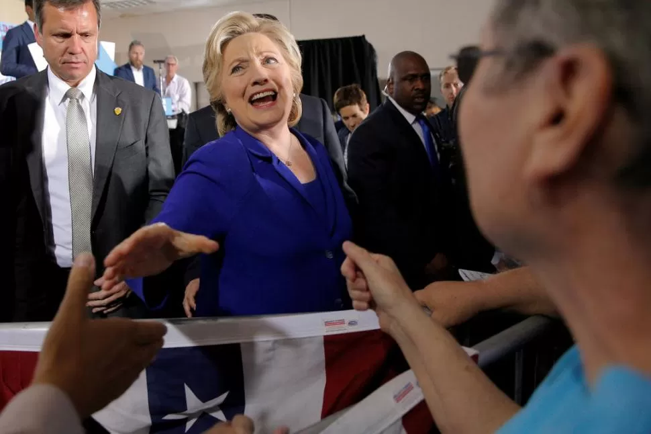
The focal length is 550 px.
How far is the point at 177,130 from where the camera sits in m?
5.86

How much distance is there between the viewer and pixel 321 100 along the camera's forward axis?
240cm

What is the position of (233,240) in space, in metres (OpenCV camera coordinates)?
(-0.22, 0.06, 1.33)

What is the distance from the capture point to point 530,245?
48 cm

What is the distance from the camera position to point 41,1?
6.57 ft

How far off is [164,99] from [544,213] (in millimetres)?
6553

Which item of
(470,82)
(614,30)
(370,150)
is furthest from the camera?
(370,150)

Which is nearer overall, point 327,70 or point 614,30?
point 614,30

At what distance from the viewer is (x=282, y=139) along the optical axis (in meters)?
1.55

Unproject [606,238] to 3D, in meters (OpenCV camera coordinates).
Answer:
(0.22, 0.02, 0.43)

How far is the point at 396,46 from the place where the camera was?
9.05m

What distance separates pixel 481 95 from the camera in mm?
478

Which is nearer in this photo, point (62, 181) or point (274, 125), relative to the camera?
point (274, 125)

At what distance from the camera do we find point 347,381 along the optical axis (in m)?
1.13

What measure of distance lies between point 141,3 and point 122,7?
0.45 meters

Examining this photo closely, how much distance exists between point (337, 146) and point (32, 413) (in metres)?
1.75

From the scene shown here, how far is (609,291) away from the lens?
0.44m

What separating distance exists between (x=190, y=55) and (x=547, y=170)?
425 inches

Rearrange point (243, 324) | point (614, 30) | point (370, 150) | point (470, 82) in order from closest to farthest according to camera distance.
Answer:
point (614, 30) < point (470, 82) < point (243, 324) < point (370, 150)

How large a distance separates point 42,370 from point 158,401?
1.62 feet

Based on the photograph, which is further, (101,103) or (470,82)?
(101,103)

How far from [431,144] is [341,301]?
1637 mm

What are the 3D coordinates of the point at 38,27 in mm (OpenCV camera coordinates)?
(-1070, -704, 2033)
